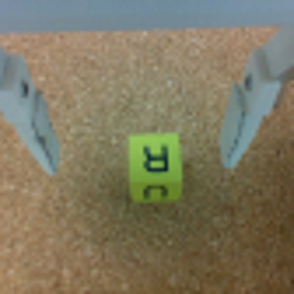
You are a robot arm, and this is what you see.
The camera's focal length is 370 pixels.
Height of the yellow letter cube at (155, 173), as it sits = 0.043 metres
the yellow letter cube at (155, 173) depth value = 0.235 metres
